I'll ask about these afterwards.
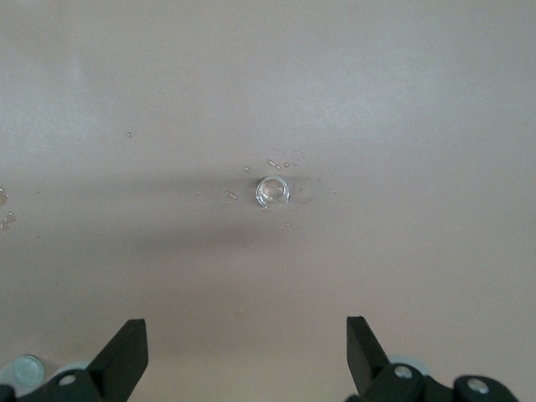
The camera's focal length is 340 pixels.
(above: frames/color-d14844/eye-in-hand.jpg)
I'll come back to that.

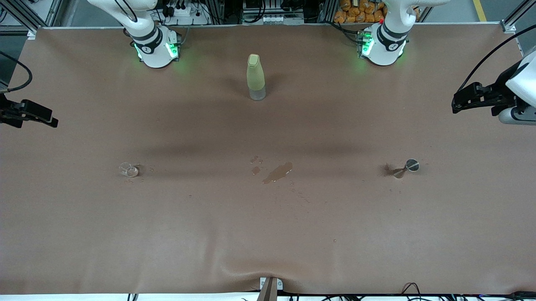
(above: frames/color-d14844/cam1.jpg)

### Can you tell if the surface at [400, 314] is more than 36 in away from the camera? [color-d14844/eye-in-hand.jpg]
nope

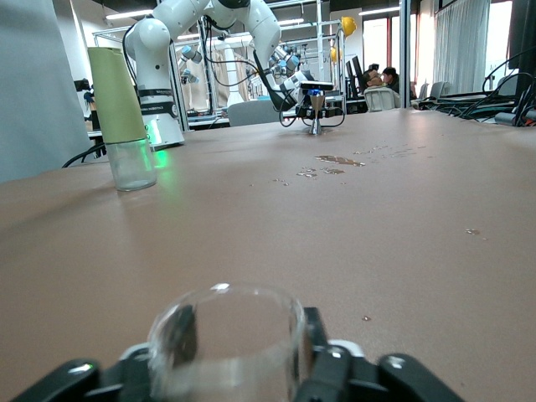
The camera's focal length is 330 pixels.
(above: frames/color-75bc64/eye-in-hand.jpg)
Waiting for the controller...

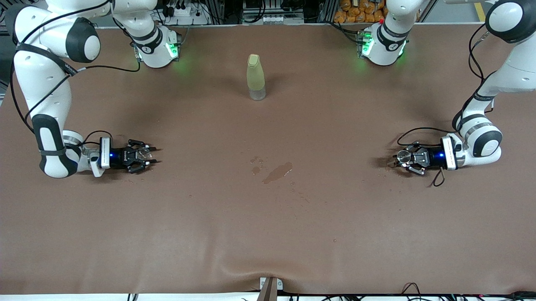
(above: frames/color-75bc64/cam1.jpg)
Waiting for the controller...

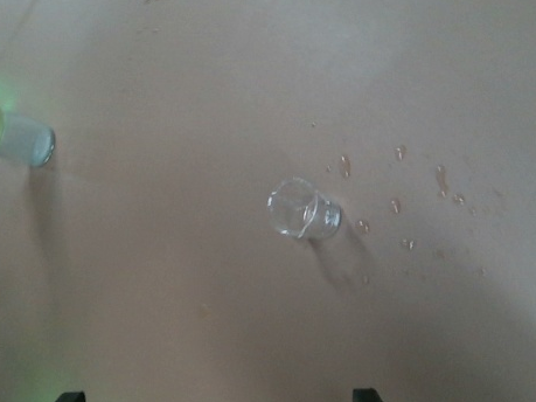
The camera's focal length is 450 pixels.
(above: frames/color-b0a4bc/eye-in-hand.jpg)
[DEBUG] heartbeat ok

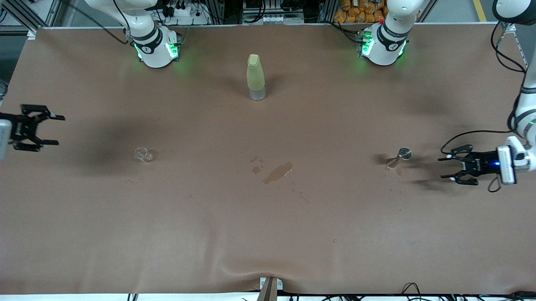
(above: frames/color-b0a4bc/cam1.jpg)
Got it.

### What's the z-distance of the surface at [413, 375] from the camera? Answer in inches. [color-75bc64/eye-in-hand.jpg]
About 3.9 in from the camera.

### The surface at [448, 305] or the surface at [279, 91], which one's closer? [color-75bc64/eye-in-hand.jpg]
the surface at [448, 305]

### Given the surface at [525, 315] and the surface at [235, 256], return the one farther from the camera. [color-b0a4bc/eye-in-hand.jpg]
The surface at [235, 256] lies farther out.

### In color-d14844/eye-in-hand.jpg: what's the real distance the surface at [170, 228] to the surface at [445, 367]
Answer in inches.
Around 23.0 in.

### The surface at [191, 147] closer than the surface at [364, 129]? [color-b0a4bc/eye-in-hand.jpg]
nope

